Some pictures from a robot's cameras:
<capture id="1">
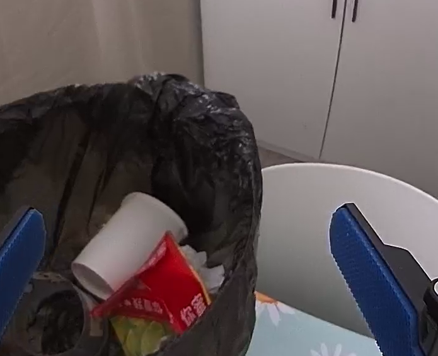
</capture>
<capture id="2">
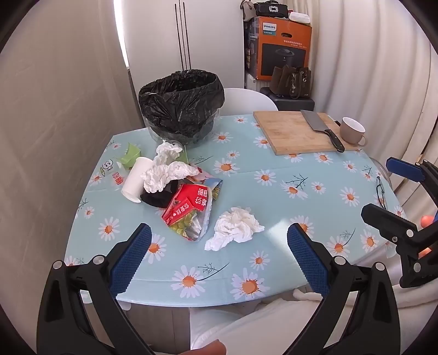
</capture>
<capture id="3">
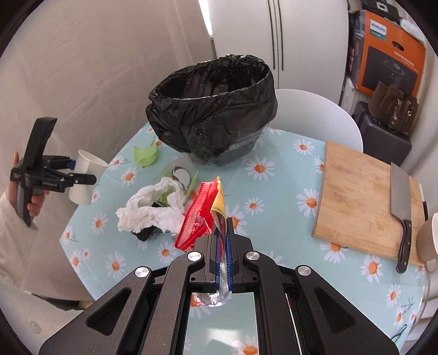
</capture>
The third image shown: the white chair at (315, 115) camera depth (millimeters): 413
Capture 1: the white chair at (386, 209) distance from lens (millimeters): 378
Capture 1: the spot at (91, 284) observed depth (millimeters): 318
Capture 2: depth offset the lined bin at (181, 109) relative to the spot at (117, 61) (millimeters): -497
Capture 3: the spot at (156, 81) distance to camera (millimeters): 749
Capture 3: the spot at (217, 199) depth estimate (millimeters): 123
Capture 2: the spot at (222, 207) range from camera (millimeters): 357
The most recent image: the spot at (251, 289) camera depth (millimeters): 67
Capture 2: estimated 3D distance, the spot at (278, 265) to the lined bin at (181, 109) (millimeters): 398
